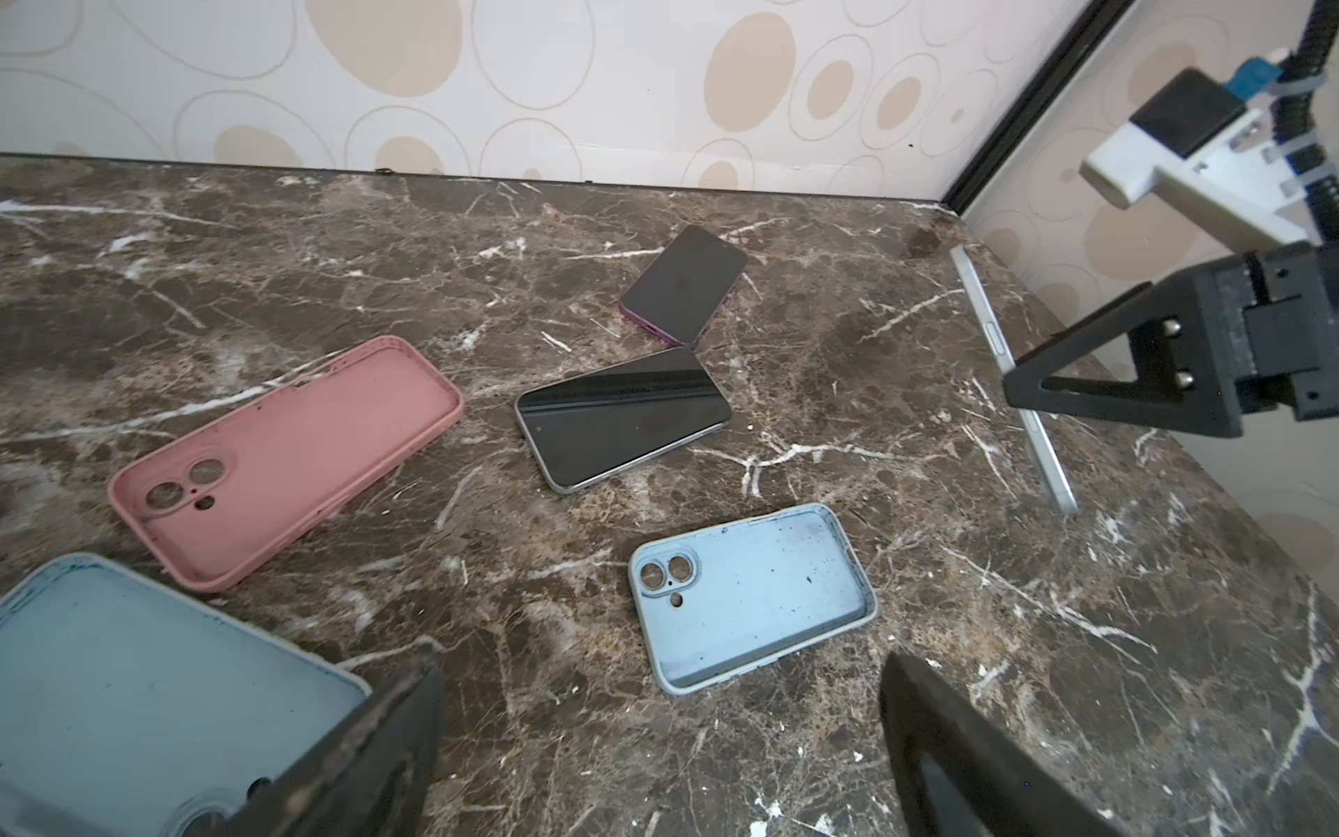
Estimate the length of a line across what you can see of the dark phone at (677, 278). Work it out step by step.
Physical size ≈ 6.9 cm
Edge pixels: (653, 262), (718, 306)
Size in pixels = √((718 - 653)² + (306 - 262)²) = 78 px
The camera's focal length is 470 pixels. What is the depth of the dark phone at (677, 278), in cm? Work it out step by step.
Depth = focal length · physical size / size in pixels = 470 · 6.9 / 78 = 41.6 cm
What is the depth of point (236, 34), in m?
0.33
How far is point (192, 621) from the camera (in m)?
0.20
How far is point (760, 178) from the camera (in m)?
0.59
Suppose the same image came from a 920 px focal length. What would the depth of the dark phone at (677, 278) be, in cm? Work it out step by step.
Depth = focal length · physical size / size in pixels = 920 · 6.9 / 78 = 81.4 cm
